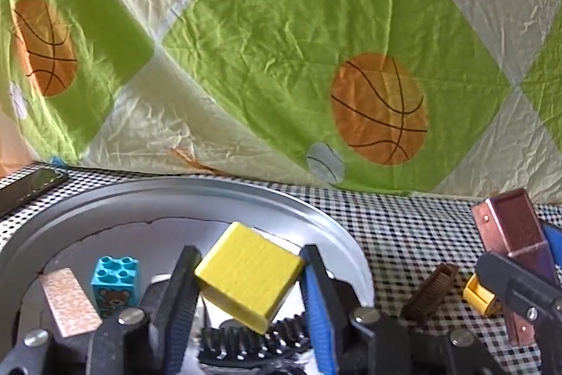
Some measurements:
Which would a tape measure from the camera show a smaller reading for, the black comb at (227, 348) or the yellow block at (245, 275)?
the yellow block
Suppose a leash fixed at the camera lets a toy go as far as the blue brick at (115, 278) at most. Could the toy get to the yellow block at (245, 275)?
yes
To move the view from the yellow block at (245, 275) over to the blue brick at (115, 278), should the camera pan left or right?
left
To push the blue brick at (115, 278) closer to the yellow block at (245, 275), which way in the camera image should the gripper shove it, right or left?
right
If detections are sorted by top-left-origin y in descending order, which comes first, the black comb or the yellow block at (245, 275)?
the black comb
